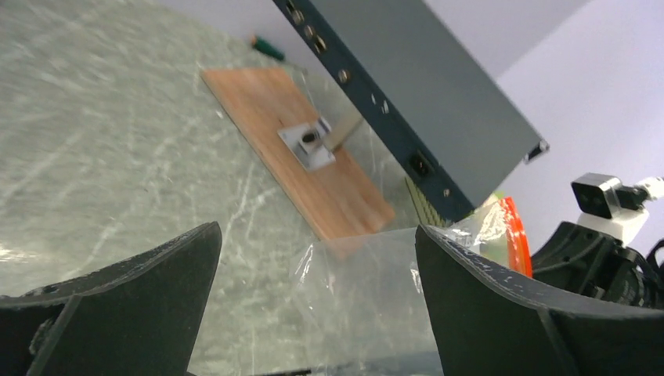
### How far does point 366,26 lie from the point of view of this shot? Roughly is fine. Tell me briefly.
42 cm, roughly.

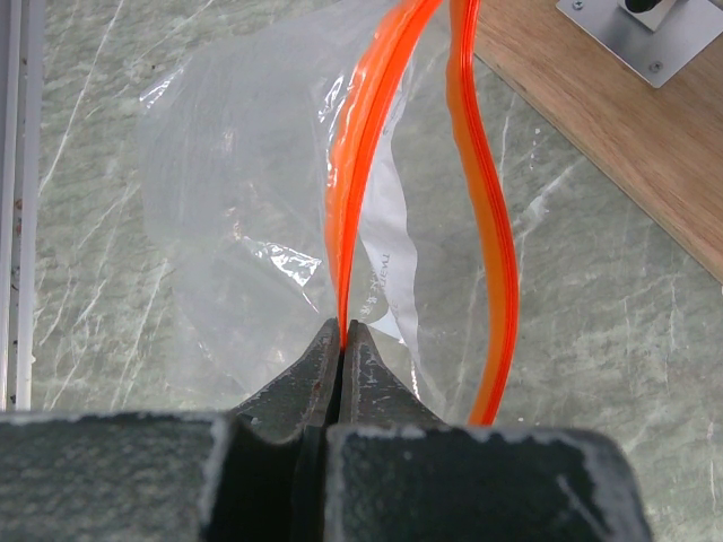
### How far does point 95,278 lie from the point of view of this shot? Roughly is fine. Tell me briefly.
38 cm, roughly.

